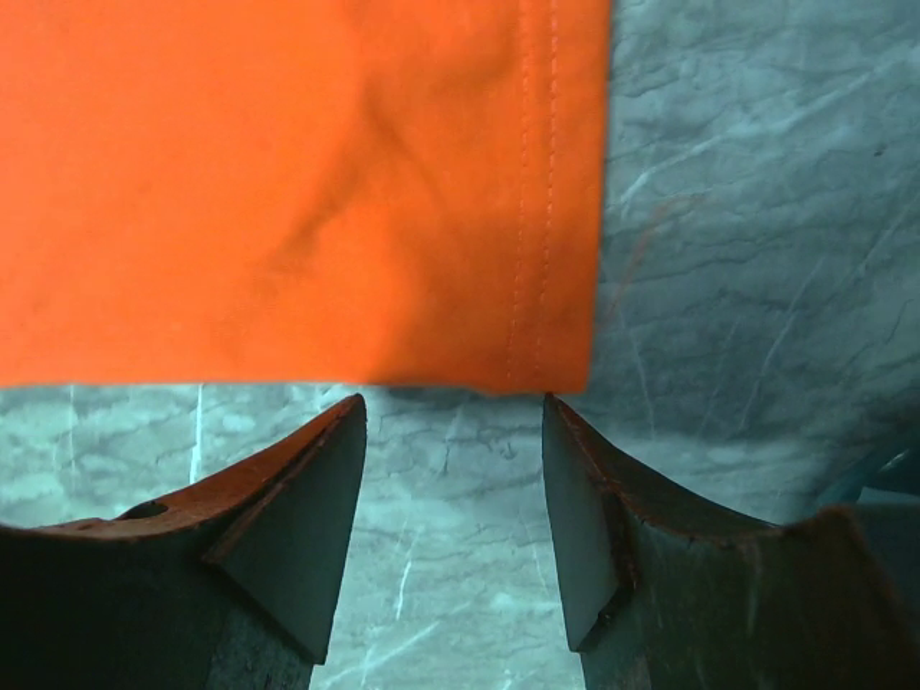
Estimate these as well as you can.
L/R of the orange cloth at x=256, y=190 w.r.t. gripper:
left
axial distance tip to the orange cloth (centimetres):
3
